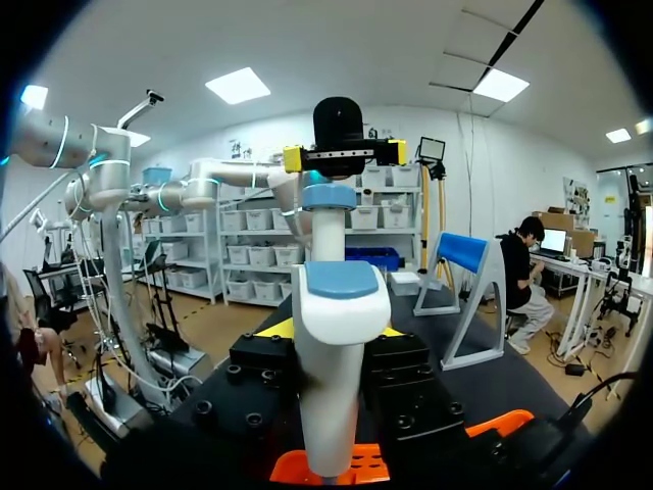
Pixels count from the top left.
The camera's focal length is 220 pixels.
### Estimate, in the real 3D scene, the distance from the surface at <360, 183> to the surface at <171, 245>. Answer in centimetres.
The distance is about 279.3 cm.

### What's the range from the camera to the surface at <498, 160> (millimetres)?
Somewhere near 2280 mm.

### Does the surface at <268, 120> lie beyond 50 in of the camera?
Yes

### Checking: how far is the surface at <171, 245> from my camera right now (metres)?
Estimated at 2.572 m.

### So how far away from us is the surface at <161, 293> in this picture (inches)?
Roughly 102.7 in from the viewpoint.

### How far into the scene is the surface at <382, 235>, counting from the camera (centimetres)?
Looks like 265.7 cm.

